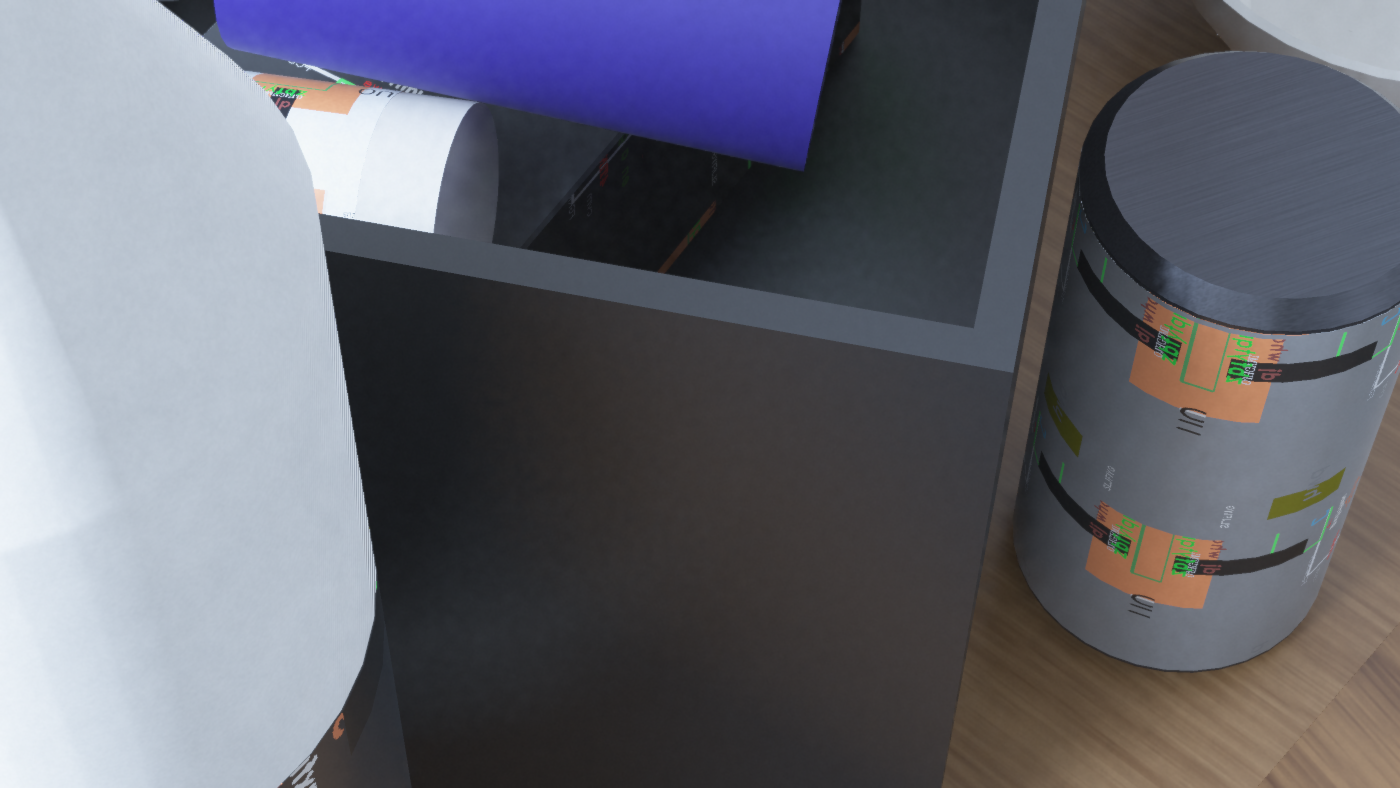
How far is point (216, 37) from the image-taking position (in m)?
0.564

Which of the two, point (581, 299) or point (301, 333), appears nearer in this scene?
point (301, 333)

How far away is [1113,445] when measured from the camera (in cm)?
49.7

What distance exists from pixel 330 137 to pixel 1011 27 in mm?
226

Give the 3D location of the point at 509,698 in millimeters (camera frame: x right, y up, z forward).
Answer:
(-35, -56, 493)

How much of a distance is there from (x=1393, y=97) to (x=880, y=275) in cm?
12.2

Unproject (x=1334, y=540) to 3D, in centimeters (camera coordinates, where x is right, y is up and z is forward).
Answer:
(12.7, -2.9, 53.3)

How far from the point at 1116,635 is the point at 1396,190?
0.387ft

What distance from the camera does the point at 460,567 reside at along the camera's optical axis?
0.460 meters

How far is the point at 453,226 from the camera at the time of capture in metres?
0.496

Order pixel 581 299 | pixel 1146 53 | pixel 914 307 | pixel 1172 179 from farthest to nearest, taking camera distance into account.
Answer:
pixel 1146 53
pixel 914 307
pixel 1172 179
pixel 581 299

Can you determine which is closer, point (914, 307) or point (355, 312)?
point (355, 312)

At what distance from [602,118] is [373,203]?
0.147 ft

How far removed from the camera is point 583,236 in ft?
1.821

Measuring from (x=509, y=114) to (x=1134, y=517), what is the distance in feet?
0.503

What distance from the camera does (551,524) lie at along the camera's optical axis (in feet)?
1.451

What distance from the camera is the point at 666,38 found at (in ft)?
1.536

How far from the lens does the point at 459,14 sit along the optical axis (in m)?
0.472

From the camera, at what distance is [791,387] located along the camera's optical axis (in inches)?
15.67

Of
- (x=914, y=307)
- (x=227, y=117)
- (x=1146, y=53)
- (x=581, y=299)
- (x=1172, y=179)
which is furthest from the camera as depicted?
(x=1146, y=53)

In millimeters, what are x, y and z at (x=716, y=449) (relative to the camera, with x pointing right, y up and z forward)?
(3, -9, 415)

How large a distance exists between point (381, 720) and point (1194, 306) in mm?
160
